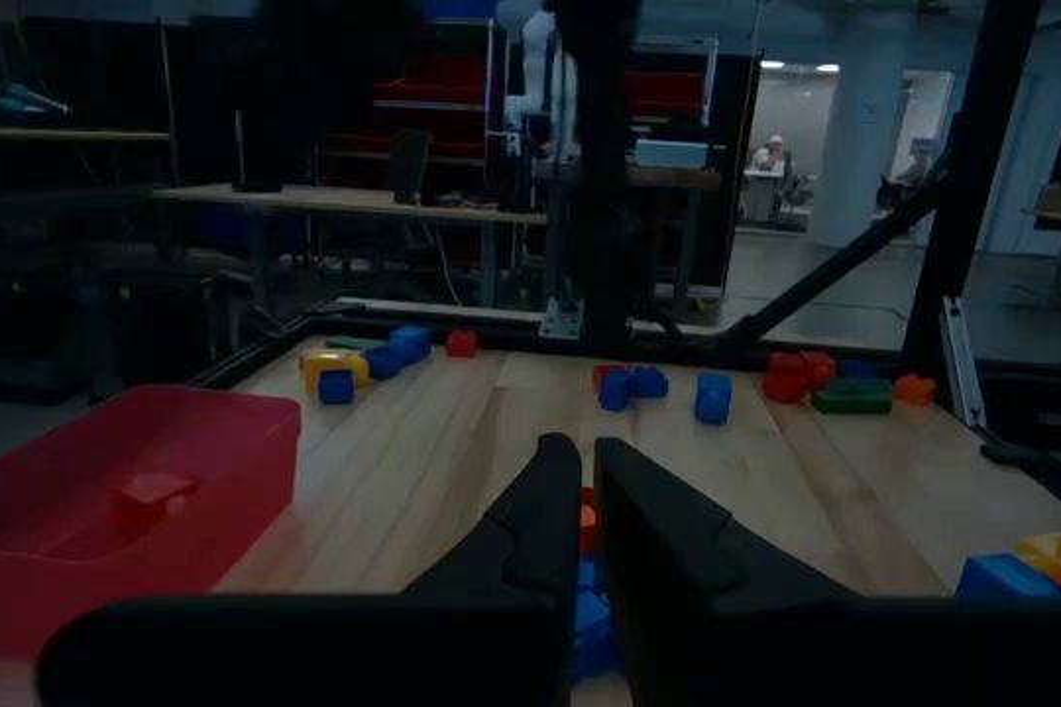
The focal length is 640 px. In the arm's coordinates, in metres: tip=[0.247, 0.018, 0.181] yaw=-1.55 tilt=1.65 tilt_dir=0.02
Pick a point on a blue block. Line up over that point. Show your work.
Blue block: pixel (999, 576)
Going straight down, the gripper lands: below the image
Offset right in the image ≈ 0.255 m
Offset up in the image ≈ 0.203 m
Image right, in the arm's axes = (cos(yaw), sin(yaw)) = (cos(-1.55), sin(-1.55)) = (0.021, -1.000)
Image up, in the arm's axes = (-sin(yaw), cos(yaw)) = (1.000, 0.021)
Move = offset right · image right + offset up · image up = 0.255 · (0.021, -1.000) + 0.203 · (1.000, 0.021) = (0.208, -0.251) m
New position = tip + move = (0.247, 0.018) + (0.208, -0.251) = (0.455, -0.233) m
Distance to move = √(0.208² + (-0.251)²) = 0.326 m
Lined up before the move (within 0.02 m)? 0.326 ≥ 0.02, so no
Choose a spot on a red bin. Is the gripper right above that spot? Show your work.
Red bin: pixel (48, 501)
Going straight down, the gripper lands: below the image
Offset right in the image ≈ -0.293 m
Offset up in the image ≈ 0.240 m
Image right, in the arm's axes = (cos(yaw), sin(yaw)) = (cos(-1.55), sin(-1.55)) = (0.021, -1.000)
Image up, in the arm's axes = (-sin(yaw), cos(yaw)) = (1.000, 0.021)
Move = offset right · image right + offset up · image up = -0.293 · (0.021, -1.000) + 0.240 · (1.000, 0.021) = (0.234, 0.298) m
New position = tip + move = (0.247, 0.018) + (0.234, 0.298) = (0.481, 0.316) m
Distance to move = √(0.234² + 0.298²) = 0.379 m
Lined up (within 0.02 m)? 0.379 ≥ 0.02, so no
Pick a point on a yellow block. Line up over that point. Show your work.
Yellow block: pixel (1056, 550)
Going straight down, the gripper lands: below the image
Offset right in the image ≈ 0.316 m
Offset up in the image ≈ 0.236 m
Image right, in the arm's axes = (cos(yaw), sin(yaw)) = (cos(-1.55), sin(-1.55)) = (0.021, -1.000)
Image up, in the arm's axes = (-sin(yaw), cos(yaw)) = (1.000, 0.021)
Move = offset right · image right + offset up · image up = 0.316 · (0.021, -1.000) + 0.236 · (1.000, 0.021) = (0.243, -0.311) m
New position = tip + move = (0.247, 0.018) + (0.243, -0.311) = (0.490, -0.293) m
Distance to move = √(0.243² + (-0.311)²) = 0.395 m
Lined up before the move (within 0.02 m)? 0.395 ≥ 0.02, so no
